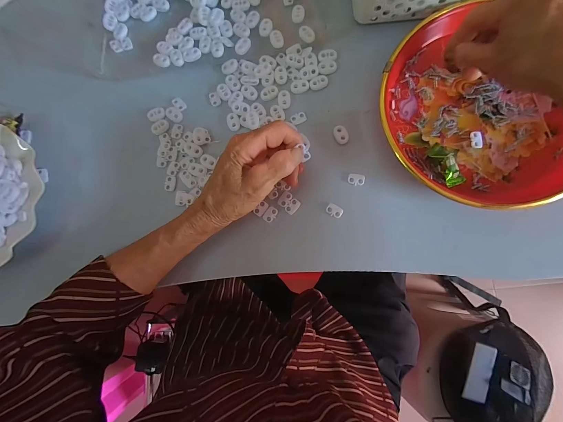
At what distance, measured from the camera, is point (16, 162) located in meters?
0.296

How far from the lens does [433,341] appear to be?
0.649m

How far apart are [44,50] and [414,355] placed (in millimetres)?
688

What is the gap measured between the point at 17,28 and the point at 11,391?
0.426 meters

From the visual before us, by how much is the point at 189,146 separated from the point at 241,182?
0.392 ft

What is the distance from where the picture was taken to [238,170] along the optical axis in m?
0.226

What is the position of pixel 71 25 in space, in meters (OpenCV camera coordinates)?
(-0.272, -0.239, 0.330)

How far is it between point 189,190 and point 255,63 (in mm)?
175

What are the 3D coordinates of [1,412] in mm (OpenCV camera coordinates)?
(-202, 146, 184)

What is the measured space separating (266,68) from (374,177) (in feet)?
0.596

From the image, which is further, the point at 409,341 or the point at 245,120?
the point at 409,341

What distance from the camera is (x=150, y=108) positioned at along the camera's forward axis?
31.6 centimetres

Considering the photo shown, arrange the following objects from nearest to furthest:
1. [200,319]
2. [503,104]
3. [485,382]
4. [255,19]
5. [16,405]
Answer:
[16,405] < [503,104] < [255,19] < [200,319] < [485,382]

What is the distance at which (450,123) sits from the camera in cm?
27.9

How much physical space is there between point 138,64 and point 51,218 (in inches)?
8.34

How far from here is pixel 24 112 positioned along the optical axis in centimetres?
31.0

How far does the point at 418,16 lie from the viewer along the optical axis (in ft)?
0.963

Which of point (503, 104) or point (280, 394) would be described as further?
point (503, 104)

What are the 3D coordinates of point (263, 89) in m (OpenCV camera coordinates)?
(-0.021, -0.147, 0.308)

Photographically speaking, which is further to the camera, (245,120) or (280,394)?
(245,120)

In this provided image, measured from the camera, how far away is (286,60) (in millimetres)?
309

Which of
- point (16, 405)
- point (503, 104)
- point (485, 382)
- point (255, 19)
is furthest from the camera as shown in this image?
point (485, 382)

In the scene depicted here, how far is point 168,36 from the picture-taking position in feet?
1.034
